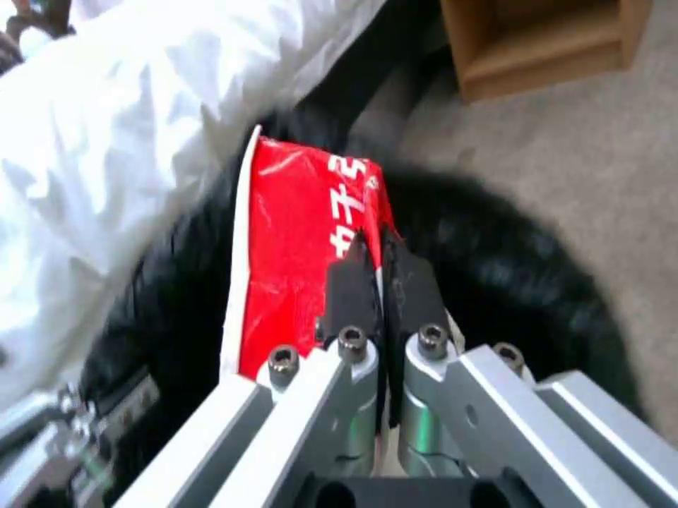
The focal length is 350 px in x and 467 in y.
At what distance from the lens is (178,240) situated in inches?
7.61

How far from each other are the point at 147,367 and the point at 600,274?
56.4cm

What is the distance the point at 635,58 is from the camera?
2.473ft

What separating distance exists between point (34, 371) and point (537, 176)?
0.834m

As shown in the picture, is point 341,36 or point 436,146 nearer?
point 341,36

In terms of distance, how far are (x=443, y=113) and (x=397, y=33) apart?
23.3 cm

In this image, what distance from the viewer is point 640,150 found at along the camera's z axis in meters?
0.591

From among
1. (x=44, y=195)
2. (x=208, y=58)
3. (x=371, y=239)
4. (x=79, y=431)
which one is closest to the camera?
(x=371, y=239)

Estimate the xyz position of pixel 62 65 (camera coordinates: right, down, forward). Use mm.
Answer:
(-345, -175, 421)

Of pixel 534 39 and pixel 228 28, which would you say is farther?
pixel 534 39

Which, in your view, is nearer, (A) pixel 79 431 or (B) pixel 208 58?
(A) pixel 79 431

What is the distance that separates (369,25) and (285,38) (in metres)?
0.311

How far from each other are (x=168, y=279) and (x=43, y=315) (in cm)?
34.2

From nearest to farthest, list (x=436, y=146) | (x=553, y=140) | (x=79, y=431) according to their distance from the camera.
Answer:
(x=79, y=431)
(x=553, y=140)
(x=436, y=146)

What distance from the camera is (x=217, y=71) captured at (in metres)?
0.537

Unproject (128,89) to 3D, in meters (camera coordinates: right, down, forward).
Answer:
(-0.287, -0.167, 0.458)

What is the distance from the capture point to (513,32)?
3.206 feet

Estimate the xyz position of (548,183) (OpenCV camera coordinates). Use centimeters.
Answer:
(39.5, -10.0, 64.9)

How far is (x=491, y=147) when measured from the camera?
2.675ft

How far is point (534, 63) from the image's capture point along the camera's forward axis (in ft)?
2.821

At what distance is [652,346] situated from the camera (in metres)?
0.403

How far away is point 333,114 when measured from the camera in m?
0.801

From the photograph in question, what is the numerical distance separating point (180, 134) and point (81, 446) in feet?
1.363
